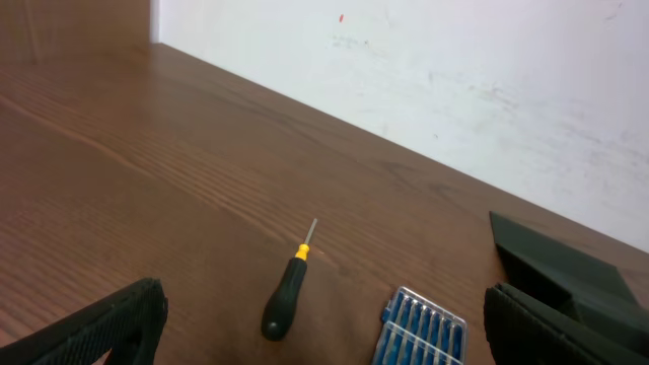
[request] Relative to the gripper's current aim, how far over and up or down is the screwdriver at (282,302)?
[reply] left by 3.5 cm; down by 12.6 cm
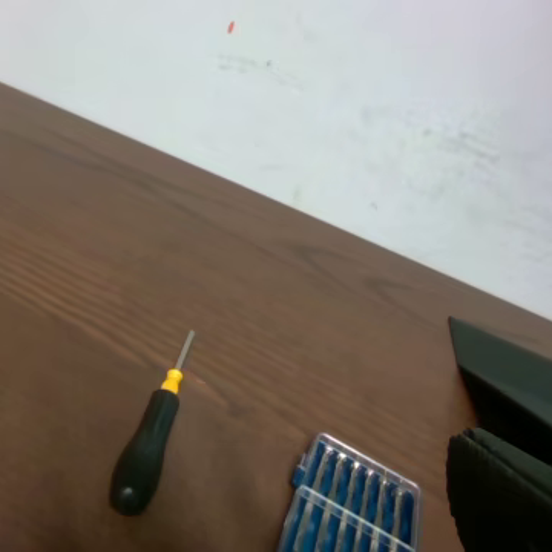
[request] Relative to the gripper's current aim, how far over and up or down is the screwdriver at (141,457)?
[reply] left by 3.5 cm; down by 12.6 cm
